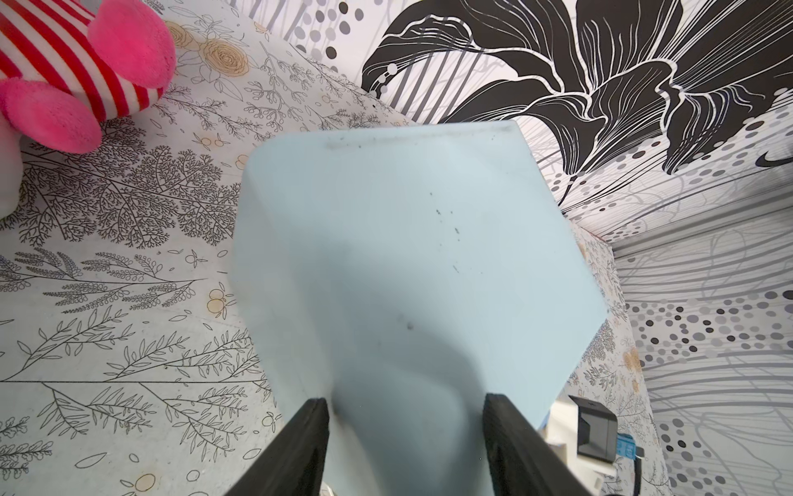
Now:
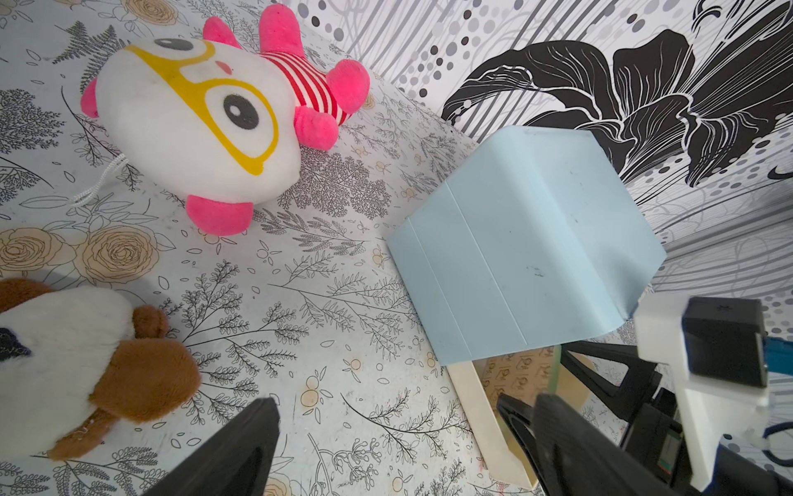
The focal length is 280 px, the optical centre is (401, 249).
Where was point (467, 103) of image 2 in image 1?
[392, 68]
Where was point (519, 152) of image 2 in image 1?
[293, 193]
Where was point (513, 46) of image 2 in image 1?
out of view
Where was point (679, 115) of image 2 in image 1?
[659, 89]
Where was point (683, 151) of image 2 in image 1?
[661, 133]
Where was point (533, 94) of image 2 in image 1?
[475, 57]
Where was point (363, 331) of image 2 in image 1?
[169, 424]
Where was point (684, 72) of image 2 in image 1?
[668, 30]
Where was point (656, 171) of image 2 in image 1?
[629, 156]
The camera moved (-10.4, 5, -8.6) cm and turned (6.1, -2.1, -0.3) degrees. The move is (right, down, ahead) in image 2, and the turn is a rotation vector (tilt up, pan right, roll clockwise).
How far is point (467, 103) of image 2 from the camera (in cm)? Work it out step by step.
In image 1: (392, 68)
Lens distortion: small, but non-square pixels can throw off triangulation
Depth by eye ≈ 45.0 cm
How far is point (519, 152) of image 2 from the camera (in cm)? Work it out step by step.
In image 1: (293, 193)
Lens distortion: small
Corrected for the turn = (293, 193) rotated by (-6.1, 2.1, 0.3) degrees = (306, 223)
Shift in x = 306 − 519 = -213 px
Pixels from centre = 306 − 401 = -95 px
Depth = (focal length × move right − pixels from centre × move ahead) ÷ shift = (280 × (-10.4) − (-95) × (-8.6)) ÷ (-213) = (-2912 − 817) ÷ (-213) = -3729 ÷ (-213) = 17.5 cm
